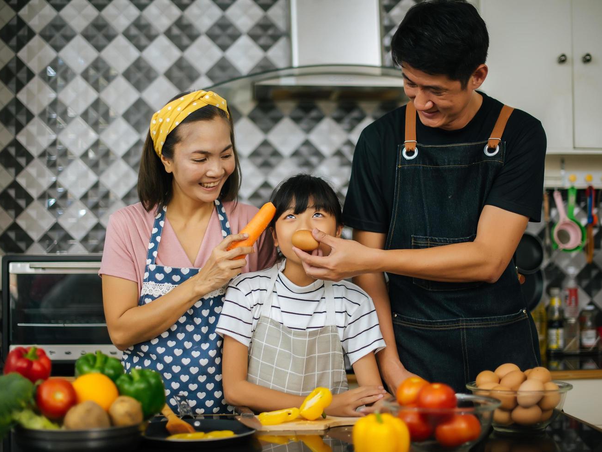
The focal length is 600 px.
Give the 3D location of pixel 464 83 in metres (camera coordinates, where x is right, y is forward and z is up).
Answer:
(0.38, 1.41, 0.33)

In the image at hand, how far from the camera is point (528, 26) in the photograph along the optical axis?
2.73 meters

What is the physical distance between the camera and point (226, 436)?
1001 millimetres

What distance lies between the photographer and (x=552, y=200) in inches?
119

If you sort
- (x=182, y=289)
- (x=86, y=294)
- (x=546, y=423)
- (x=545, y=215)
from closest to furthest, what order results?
1. (x=546, y=423)
2. (x=182, y=289)
3. (x=86, y=294)
4. (x=545, y=215)

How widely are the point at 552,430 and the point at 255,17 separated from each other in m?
2.46

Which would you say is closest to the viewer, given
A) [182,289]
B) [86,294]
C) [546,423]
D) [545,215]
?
[546,423]

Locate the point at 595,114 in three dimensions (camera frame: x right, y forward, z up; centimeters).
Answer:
(135, 276, 51)

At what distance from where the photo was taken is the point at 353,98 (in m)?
2.95

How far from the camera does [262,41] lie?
2.99m

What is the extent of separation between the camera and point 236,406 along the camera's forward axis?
54.2 inches

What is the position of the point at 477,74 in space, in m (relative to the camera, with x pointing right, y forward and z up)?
(0.42, 1.44, 0.36)

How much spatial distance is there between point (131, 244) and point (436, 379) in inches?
33.6

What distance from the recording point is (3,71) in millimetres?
2909

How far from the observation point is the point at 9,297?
239cm

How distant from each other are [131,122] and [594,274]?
244 centimetres

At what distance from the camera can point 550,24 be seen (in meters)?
2.74

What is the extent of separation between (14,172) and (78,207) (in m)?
0.35

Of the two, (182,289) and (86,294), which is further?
(86,294)

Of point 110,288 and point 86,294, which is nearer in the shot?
point 110,288

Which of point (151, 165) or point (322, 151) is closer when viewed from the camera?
point (151, 165)

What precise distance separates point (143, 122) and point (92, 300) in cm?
96

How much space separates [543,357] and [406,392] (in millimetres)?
2116
